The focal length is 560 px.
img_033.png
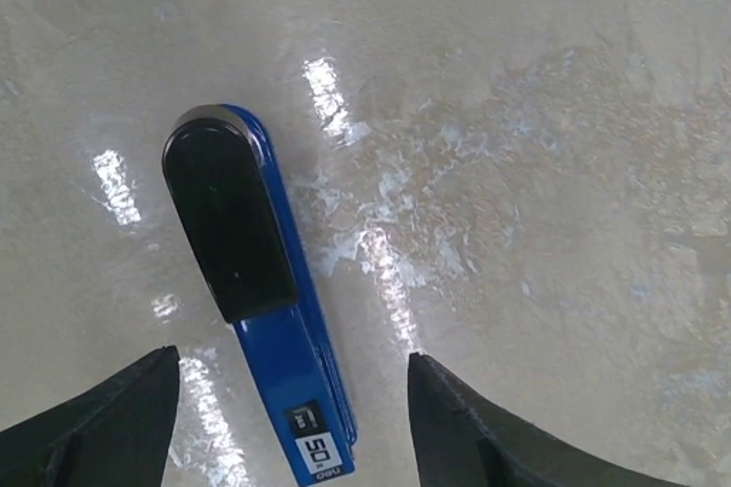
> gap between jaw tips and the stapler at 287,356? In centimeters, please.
about 4.3 cm
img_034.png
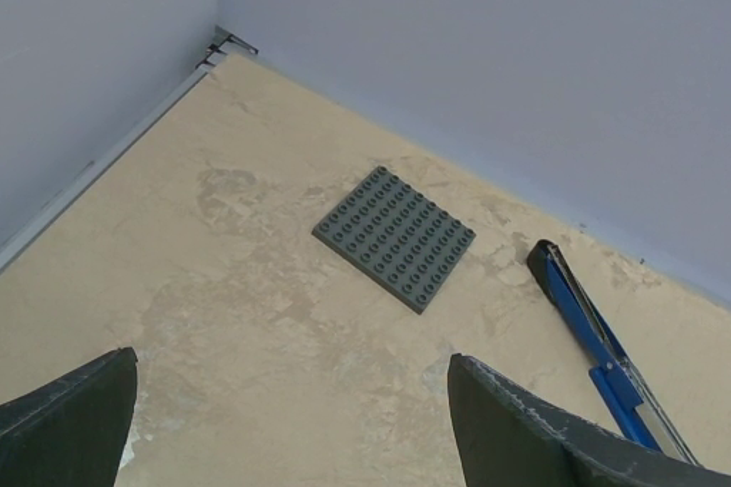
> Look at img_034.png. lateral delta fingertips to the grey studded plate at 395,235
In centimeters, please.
right by 8.2 cm
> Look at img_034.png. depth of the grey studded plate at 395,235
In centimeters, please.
about 54.7 cm
